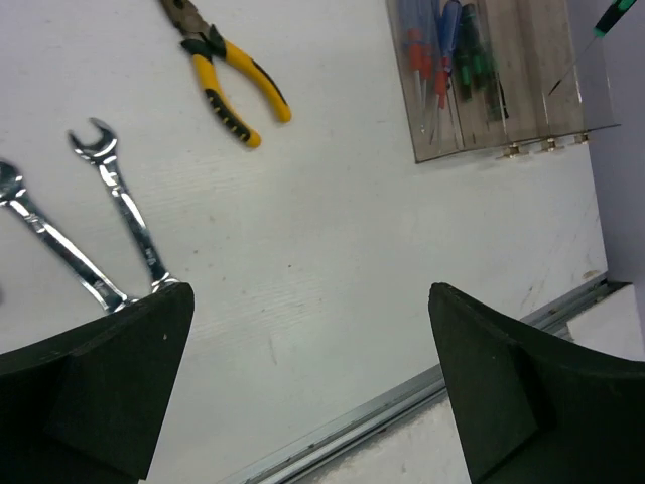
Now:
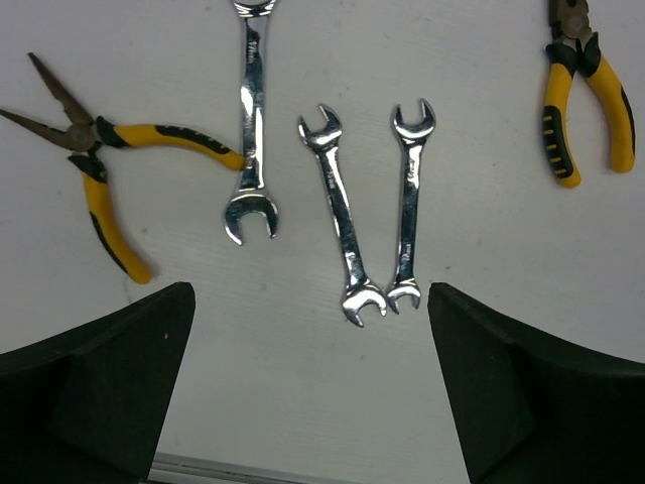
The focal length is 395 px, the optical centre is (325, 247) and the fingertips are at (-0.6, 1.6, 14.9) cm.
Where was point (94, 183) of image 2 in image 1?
out of view
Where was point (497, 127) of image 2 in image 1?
[175, 120]
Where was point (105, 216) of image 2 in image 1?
out of view
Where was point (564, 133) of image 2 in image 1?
[228, 106]
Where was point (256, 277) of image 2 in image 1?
out of view
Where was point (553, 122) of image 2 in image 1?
[215, 101]
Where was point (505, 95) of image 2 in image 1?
[167, 91]
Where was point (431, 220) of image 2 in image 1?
[159, 219]
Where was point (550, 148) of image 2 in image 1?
[225, 121]
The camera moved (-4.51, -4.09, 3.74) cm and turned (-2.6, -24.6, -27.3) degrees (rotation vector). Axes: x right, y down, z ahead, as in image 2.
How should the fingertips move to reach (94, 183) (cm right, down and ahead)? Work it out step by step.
Same point in image 1: out of view, so can't triangulate
Depth ~ 25.2 cm
Right of the camera ~ -14.9 cm
Down from the camera ~ -4.2 cm
Offset = (right, down, depth) - fingertips = (-14.9, -4.2, 25.2) - (-0.6, 1.6, 14.9) = (-14.3, -5.8, 10.3) cm
Is that point where the fingertips would close? no
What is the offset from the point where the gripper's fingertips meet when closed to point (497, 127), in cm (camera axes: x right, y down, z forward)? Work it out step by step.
Same point in image 1: (175, 120)
Lens distortion: small
Without the rotation = (175, 120) rotated by (2.6, 24.6, 27.3) degrees = (421, 90)
Shift in x = 421 - 497 = -76 px
Pixels from centre = 421 - 325 = 96 px
Depth = (focal length * move right - pixels from centre * move ahead) / shift = (395 * (-4.51) - 96 * 3.74) / (-76) = (-1781.45 - 359.04) / (-76) = -2140.49 / (-76) = 28.2 cm
Right of the camera = (x - centre x) * depth / focal length = (497 - 325) * 28.2 / 395 = 12.3 cm
Down from the camera = (y - centre y) * depth / focal length = (127 - 247) * 28.2 / 395 = -8.6 cm
Offset = (right, down, depth) - fingertips = (12.3, -8.6, 28.2) - (-0.6, 1.6, 14.9) = (12.9, -10.2, 13.3) cm
Is that point where the fingertips would close? no
